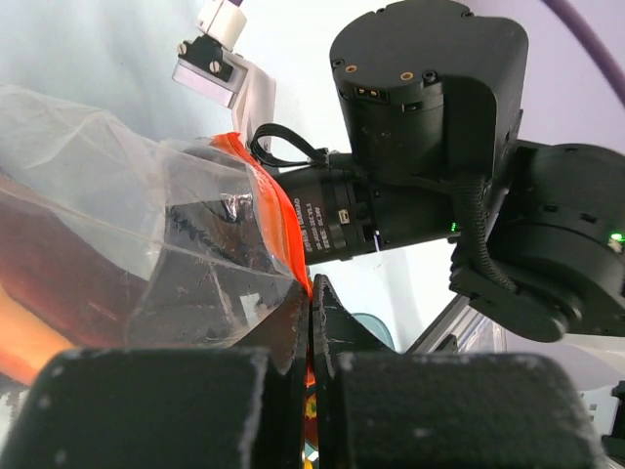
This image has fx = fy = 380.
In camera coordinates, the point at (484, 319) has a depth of 77.4 cm.
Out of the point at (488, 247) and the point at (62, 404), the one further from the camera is the point at (488, 247).
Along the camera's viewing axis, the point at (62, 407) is 3.2 cm out.
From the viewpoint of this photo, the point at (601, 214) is 15.3 cm away.
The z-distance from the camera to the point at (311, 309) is 10.8 cm.
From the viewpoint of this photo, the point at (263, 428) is 3.8 cm away.
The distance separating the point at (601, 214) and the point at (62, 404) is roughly 18.4 cm.
